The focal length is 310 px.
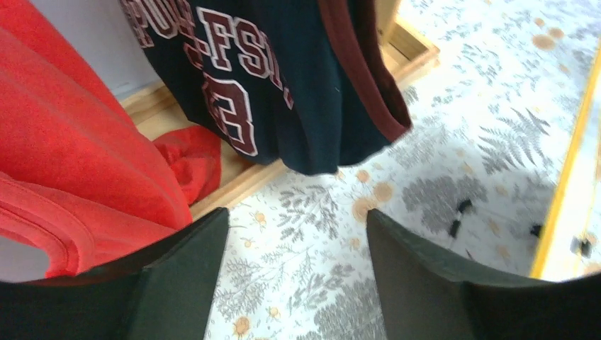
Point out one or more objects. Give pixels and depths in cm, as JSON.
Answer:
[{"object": "jersey", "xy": [283, 78], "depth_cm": 24.2}]

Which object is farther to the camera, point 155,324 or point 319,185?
point 319,185

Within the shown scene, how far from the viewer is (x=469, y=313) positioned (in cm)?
5.7

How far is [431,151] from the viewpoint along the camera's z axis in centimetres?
49.2

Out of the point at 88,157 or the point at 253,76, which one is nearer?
the point at 88,157

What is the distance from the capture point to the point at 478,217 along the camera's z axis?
1.473 feet

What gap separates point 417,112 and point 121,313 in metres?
0.534

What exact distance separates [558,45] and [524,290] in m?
0.753

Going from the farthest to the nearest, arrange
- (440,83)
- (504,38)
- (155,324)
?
1. (504,38)
2. (440,83)
3. (155,324)

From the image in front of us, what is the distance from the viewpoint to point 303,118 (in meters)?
0.263

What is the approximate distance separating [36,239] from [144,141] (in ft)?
0.500

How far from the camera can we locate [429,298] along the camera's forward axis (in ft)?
0.242

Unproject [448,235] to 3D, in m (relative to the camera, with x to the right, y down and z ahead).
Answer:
(0.212, 0.091, 0.438)

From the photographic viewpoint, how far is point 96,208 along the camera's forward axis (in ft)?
0.652

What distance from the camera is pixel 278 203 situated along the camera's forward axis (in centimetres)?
46.2

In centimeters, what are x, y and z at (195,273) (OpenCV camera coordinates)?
(-3.5, 3.3, 9.9)

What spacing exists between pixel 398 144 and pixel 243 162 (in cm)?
25.2

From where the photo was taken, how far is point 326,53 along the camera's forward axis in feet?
0.697
